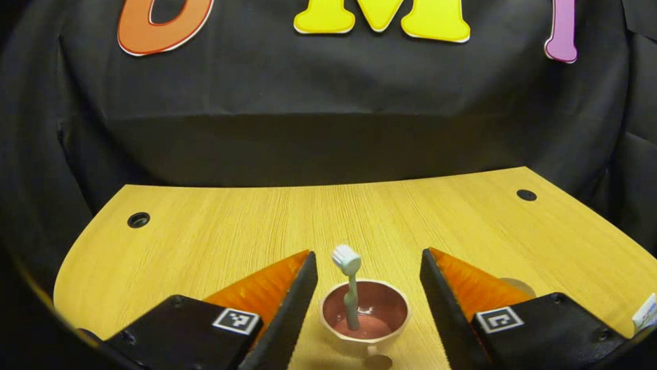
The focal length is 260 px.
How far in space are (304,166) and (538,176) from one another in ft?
2.029

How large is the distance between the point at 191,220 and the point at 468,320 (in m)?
0.459

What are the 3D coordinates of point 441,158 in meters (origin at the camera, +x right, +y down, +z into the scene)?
(0.246, -0.061, 0.511)

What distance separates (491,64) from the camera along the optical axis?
1.288 feet

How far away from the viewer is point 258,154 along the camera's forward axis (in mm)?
487

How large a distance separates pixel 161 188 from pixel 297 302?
0.542 metres

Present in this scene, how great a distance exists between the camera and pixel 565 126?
46.3cm

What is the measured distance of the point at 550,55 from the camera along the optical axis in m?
0.354

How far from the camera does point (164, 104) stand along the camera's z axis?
0.410 meters

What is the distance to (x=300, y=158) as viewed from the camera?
49.8 centimetres

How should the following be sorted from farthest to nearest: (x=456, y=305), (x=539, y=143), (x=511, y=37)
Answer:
(x=539, y=143), (x=511, y=37), (x=456, y=305)

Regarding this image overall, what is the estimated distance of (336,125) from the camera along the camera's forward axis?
0.463 m

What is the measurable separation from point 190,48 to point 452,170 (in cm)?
63.3

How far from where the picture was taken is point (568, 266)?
9.81 inches

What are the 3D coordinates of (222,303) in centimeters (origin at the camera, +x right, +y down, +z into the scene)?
(-5.1, 6.3, 9.9)

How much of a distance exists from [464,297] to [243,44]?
1.619 feet

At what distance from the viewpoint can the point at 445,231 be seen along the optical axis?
38.1 centimetres

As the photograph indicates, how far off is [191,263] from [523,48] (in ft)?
2.604

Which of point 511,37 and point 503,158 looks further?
point 503,158

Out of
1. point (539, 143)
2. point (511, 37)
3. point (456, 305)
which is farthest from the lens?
point (539, 143)

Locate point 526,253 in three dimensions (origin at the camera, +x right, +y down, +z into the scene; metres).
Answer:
(0.303, 0.139, 0.301)

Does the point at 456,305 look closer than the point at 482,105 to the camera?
Yes

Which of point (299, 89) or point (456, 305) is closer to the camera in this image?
point (456, 305)
